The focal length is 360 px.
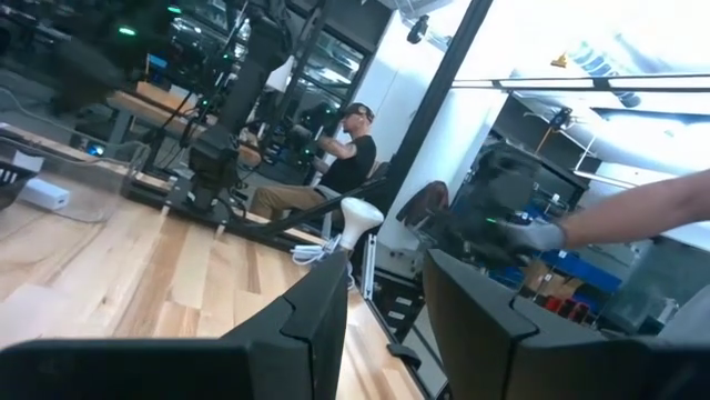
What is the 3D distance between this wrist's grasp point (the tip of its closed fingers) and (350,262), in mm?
677

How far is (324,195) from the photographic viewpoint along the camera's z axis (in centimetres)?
246.3

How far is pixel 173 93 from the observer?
219.8 cm

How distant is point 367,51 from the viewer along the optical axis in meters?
4.534

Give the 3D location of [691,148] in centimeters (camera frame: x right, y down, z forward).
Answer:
(359.1, -59.0, 382.0)

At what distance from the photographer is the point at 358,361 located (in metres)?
0.521

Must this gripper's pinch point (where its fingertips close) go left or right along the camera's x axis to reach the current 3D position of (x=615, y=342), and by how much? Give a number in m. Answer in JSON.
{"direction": "right", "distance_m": 0.017}

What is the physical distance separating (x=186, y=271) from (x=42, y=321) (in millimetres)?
201

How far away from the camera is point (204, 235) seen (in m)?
0.678

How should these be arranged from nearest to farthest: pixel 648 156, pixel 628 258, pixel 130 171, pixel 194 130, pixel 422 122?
pixel 130 171 < pixel 422 122 < pixel 194 130 < pixel 648 156 < pixel 628 258

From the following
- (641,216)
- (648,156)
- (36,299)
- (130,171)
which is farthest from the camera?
(648,156)

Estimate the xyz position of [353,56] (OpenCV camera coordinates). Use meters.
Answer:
(-0.052, -1.852, 4.518)

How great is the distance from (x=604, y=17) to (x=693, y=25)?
2.149 feet

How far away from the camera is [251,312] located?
1.675ft

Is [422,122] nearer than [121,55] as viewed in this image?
No

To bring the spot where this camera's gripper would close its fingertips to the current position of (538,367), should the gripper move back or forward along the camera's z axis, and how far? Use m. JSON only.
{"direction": "back", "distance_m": 0.058}

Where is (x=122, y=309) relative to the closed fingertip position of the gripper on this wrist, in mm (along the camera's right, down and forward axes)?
(-272, 99, 287)

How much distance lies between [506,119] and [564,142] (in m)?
0.892

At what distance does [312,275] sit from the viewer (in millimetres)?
86

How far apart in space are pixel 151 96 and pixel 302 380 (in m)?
2.336

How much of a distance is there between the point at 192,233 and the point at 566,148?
570.5 cm

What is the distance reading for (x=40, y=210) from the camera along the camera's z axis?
0.498m

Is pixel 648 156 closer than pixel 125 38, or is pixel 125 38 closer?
pixel 125 38

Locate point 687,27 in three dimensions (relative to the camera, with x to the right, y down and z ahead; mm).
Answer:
(2604, -1388, 2816)

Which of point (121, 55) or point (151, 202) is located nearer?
point (121, 55)

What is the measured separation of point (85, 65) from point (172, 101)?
192.1 centimetres

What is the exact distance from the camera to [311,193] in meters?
2.507
